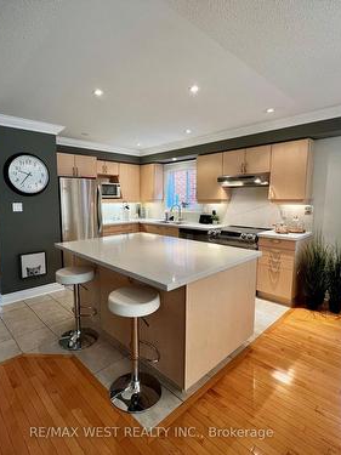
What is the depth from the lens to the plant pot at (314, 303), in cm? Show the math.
Opposite edges: (304, 303), (323, 303)
Real span across the line of sight ≈ 24.6 cm
Span in pixels = 323 − 304 = 19 px
Focal length ≈ 250 px
Distance = focal length × real span ÷ span in pixels = 250 × 24.6 ÷ 19 = 323.7 cm
